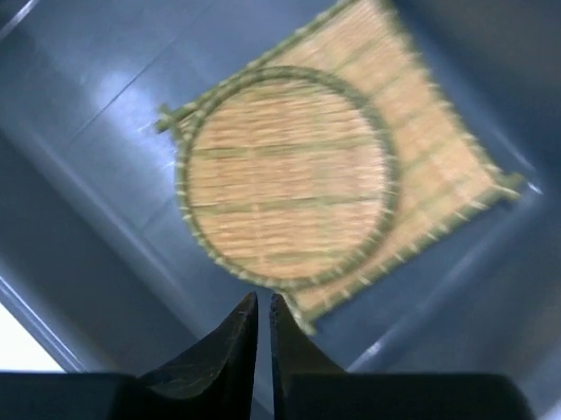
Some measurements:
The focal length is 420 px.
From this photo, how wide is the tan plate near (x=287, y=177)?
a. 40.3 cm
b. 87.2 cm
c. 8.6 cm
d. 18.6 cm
d

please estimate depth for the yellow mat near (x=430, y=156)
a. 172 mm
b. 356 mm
b

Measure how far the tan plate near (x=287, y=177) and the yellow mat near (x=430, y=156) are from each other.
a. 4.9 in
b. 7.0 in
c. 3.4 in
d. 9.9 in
a

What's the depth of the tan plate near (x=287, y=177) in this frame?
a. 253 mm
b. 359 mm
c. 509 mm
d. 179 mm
b

